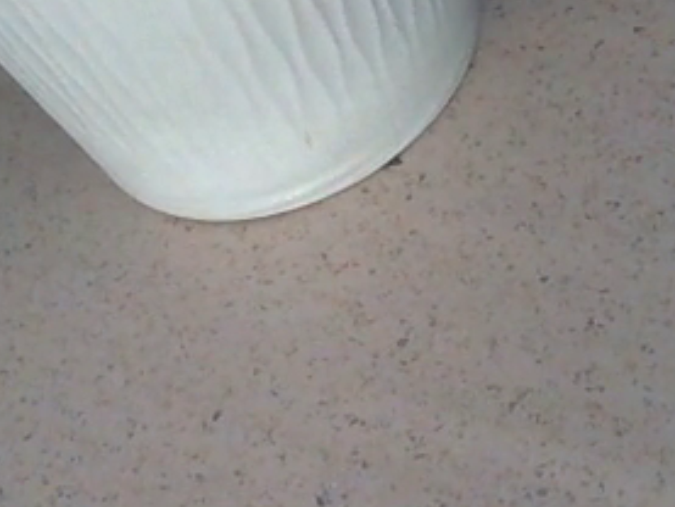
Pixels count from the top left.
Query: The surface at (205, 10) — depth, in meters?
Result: 0.337
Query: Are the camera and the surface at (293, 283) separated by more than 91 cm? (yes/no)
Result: no
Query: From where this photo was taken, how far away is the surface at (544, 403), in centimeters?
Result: 36.3
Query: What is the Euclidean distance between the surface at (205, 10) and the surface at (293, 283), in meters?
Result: 0.138
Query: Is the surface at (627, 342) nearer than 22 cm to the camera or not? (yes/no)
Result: no
